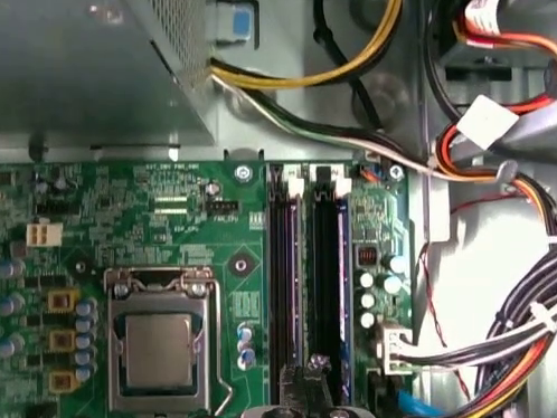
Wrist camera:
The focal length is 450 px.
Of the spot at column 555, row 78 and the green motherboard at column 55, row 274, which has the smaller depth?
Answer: The spot at column 555, row 78 is the nearer one.
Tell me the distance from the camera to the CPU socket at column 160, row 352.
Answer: About 20.0 centimeters from the camera.
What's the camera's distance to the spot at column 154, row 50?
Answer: Depth: 10.1 centimeters.
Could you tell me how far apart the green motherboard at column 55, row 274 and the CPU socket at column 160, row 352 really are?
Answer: About 6.2 centimeters apart.
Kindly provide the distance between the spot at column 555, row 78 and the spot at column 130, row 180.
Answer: Just about 17.5 centimeters.
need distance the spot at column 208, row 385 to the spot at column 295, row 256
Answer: I'd say 7.1 centimeters.
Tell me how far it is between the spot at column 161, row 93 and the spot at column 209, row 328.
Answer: I'd say 11.5 centimeters.
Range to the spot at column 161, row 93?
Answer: Depth: 13.3 centimeters.
